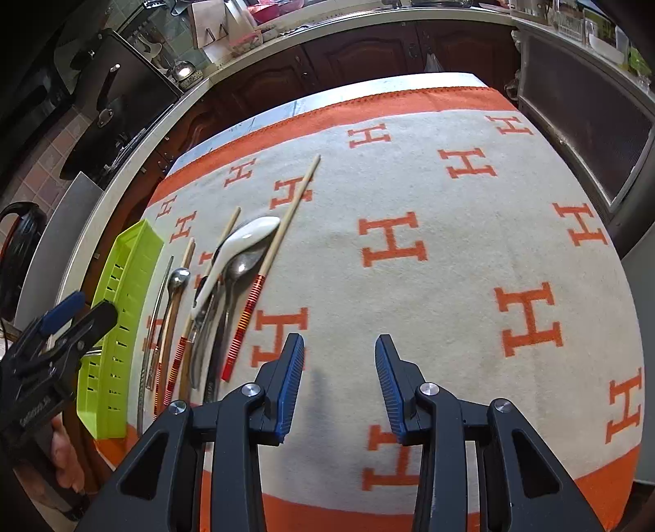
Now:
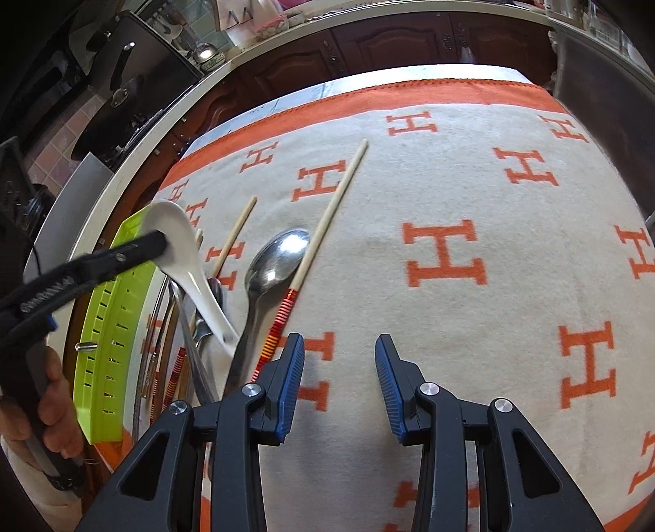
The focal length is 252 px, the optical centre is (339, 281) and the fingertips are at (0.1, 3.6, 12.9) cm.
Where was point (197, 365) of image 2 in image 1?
[197, 346]
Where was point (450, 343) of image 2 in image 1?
[399, 306]
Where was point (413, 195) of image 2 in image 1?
[368, 196]
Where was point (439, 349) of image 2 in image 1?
[390, 312]
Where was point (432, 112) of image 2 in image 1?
[388, 123]
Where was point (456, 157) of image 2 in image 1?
[405, 161]
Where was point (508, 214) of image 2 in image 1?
[446, 204]
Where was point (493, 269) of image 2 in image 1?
[433, 248]
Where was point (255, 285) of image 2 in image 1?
[230, 274]
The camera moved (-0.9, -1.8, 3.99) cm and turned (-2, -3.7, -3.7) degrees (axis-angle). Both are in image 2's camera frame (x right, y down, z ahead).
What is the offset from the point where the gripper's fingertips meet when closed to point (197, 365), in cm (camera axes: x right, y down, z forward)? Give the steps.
Same point in image 1: (197, 346)
Lens distortion: too large to triangulate
Depth by eye ≈ 15.2 cm
Right of the camera ≈ -10.1 cm
Down from the camera ≈ 6.0 cm
Offset = (right, down, depth) − fingertips = (-10.1, 6.0, 15.2) − (0.1, 3.6, 12.9) = (-10.2, 2.4, 2.3) cm
Would closing now pinch that exact spot? no
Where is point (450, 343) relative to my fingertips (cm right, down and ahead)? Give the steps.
Same point in image 1: (399, 306)
Lens distortion: too large to triangulate
Depth by eye ≈ 11.8 cm
Right of the camera ≈ 5.8 cm
Down from the camera ≈ 3.2 cm
Offset = (right, down, depth) − fingertips = (5.8, 3.2, 11.8) − (0.1, 3.6, 12.9) = (5.7, -0.4, -1.1) cm
Would closing now pinch that exact spot? no
